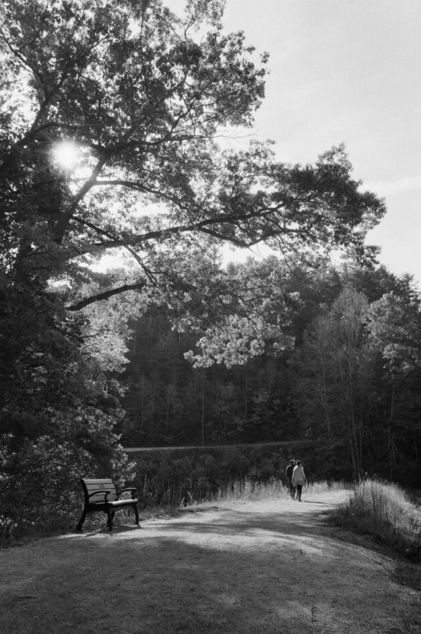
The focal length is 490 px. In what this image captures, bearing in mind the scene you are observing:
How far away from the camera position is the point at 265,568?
5.17 metres

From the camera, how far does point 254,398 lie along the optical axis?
5453 cm

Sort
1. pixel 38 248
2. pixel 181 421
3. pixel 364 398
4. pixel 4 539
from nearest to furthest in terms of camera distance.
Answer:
pixel 4 539 → pixel 38 248 → pixel 364 398 → pixel 181 421

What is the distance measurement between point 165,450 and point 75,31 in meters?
31.5

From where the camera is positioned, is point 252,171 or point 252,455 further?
point 252,455

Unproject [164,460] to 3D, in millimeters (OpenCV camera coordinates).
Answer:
(-3322, 10249, 35250)

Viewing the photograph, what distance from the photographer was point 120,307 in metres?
16.5

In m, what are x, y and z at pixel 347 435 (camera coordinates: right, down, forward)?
(10.50, 9.07, 37.62)

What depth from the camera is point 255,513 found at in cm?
1079

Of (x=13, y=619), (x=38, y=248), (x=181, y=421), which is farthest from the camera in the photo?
(x=181, y=421)

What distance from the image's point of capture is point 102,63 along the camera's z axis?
10.5 m

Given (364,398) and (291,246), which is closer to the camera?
(291,246)

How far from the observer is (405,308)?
1184 inches

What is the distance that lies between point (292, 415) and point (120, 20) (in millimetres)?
48320

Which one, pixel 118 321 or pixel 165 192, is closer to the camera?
pixel 165 192

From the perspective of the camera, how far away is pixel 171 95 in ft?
35.3

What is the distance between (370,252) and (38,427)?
368 inches

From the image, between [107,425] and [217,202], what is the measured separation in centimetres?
740

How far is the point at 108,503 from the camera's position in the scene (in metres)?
7.85

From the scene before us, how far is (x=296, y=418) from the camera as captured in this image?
53.3 m

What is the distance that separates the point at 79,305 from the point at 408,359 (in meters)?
23.6

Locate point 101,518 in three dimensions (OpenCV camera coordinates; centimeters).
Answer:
(-248, 458, 1121)

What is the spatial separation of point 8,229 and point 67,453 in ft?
23.1
